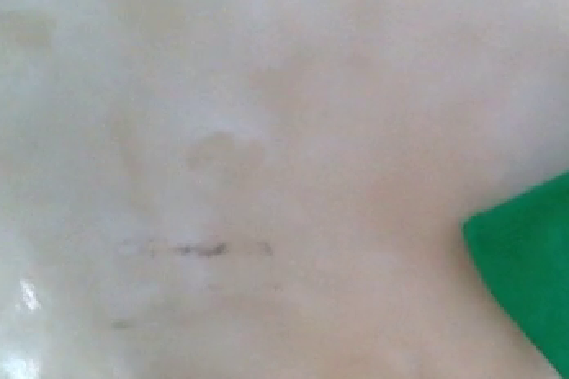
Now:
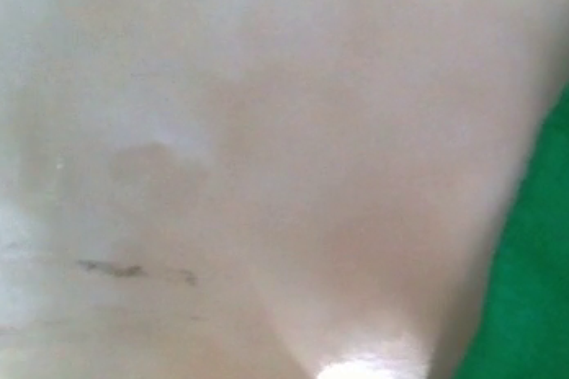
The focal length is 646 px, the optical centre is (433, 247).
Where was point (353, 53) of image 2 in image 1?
[361, 20]
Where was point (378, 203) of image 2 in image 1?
[412, 148]
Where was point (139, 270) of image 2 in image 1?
[224, 248]
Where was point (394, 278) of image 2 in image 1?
[443, 217]
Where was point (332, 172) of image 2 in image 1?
[366, 128]
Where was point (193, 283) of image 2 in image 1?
[270, 252]
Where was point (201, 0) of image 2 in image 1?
[233, 5]
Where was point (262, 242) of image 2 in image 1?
[320, 204]
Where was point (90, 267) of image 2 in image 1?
[185, 252]
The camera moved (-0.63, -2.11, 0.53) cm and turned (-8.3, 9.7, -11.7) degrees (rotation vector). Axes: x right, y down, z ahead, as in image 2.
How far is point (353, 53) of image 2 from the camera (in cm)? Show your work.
In image 1: (361, 20)
Lens distortion: small
Without the rotation = (361, 20) rotated by (8.3, -9.7, 11.7) degrees = (302, -123)
Shift in y = -123 - 53 = -176 px
Pixels from centre = -123 - 247 = -370 px
Depth = (focal length · move down - pixels from centre · move ahead) / shift = (646 · (-2.11) - (-370) · 0.53) / (-176) = (-1363.06 - (-196.1)) / (-176) = -1166.96 / (-176) = 6.6 cm
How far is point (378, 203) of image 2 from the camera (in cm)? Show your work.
In image 1: (412, 148)
Lens distortion: small
Without the rotation = (412, 148) rotated by (8.3, -9.7, 11.7) degrees = (331, 33)
Shift in y = 33 - 203 = -170 px
Pixels from centre = 33 - 247 = -214 px
Depth = (focal length · move down - pixels from centre · move ahead) / shift = (646 · (-2.11) - (-214) · 0.53) / (-170) = (-1363.06 - (-113.42)) / (-170) = -1249.64 / (-170) = 7.4 cm
